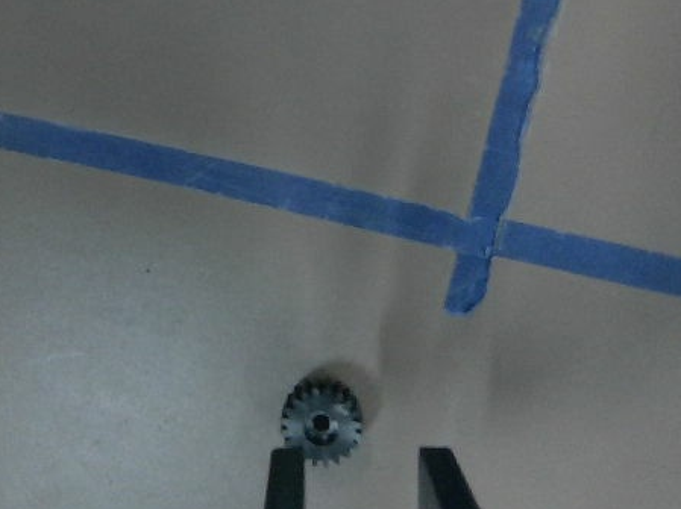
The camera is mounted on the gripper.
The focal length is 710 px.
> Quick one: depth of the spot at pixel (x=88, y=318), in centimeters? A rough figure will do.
20 centimeters
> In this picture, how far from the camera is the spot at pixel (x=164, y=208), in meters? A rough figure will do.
0.19 meters
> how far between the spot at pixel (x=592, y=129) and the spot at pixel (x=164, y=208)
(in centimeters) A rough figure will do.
11 centimeters
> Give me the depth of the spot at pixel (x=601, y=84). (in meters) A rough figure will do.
0.18 meters
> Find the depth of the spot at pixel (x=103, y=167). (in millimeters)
192 millimeters
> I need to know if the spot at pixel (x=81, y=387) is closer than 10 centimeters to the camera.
No
